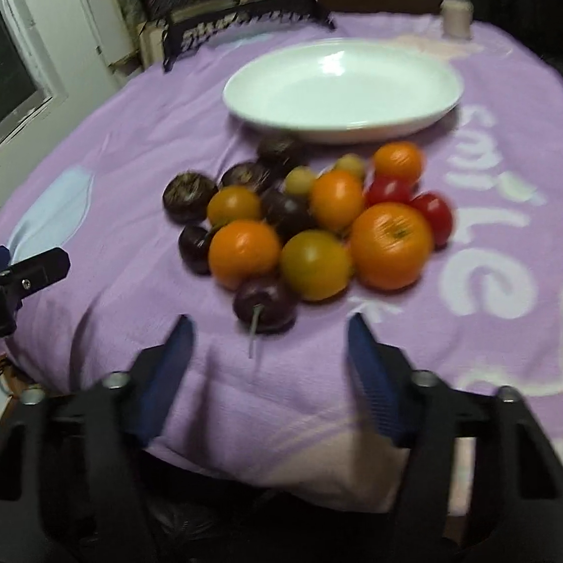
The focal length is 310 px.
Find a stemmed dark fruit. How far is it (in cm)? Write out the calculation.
Location: (188, 194)
Opposite edges: (176, 222), (199, 172)
Apparent size = sqrt((199 - 176)^2 + (222 - 172)^2) = 55 px
Physical size ≈ 4.2 cm
Distance from the camera = focal length * physical size / apparent size = 310 * 4.2 / 55 = 23.7 cm
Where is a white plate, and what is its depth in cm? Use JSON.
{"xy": [331, 91], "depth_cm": 31.2}
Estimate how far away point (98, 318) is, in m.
0.180
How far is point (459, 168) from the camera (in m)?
0.205
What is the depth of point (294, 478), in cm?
10.8
